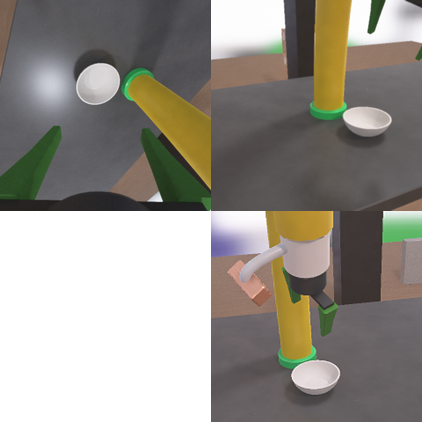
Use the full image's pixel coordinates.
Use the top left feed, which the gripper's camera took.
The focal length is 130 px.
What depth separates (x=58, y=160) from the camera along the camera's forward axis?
17.27 inches

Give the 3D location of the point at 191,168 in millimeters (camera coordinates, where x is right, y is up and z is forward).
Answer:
(819, -609, 1288)

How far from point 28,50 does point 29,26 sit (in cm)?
3.8

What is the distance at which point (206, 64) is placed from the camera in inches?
16.91

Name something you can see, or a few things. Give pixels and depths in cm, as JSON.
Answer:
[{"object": "bowl", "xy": [97, 83], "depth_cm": 32.1}]

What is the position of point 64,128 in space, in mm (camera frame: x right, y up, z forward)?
(-115, -64, 369)

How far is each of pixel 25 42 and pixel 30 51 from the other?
1.4 centimetres

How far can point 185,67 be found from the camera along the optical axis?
401mm

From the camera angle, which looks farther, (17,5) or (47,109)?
(47,109)

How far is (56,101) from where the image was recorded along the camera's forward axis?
0.313 m

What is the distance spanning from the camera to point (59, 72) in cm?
27.7

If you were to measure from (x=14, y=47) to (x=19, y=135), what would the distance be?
0.691ft

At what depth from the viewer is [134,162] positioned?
0.654 metres

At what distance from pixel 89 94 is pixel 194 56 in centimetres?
32.4

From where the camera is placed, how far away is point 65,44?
25.1cm

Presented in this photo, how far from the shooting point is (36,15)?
0.700 feet
